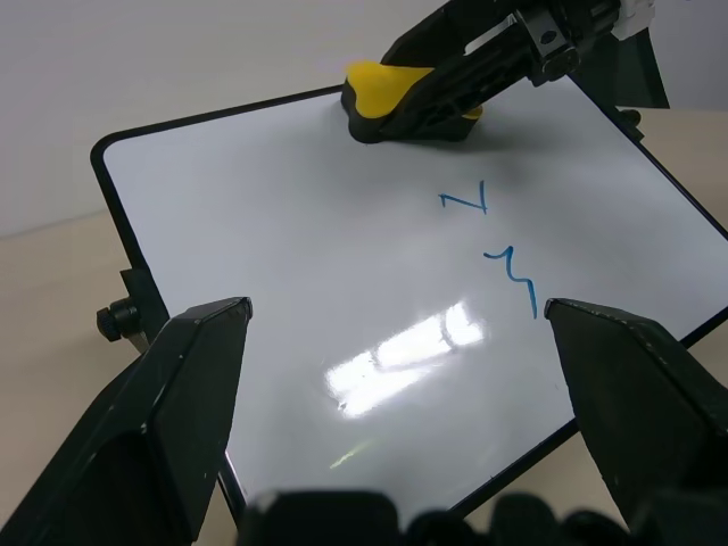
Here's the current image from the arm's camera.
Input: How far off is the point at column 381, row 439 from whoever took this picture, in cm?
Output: It's 15.7cm away.
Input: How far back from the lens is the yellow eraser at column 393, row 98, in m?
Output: Looks like 0.217m.
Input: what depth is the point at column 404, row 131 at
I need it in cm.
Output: Maybe 22.3cm.
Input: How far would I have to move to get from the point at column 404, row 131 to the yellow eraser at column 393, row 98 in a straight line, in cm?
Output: Just about 1.7cm.
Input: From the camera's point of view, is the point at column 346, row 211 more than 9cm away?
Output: Yes.
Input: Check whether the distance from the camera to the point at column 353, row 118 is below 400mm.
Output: Yes.
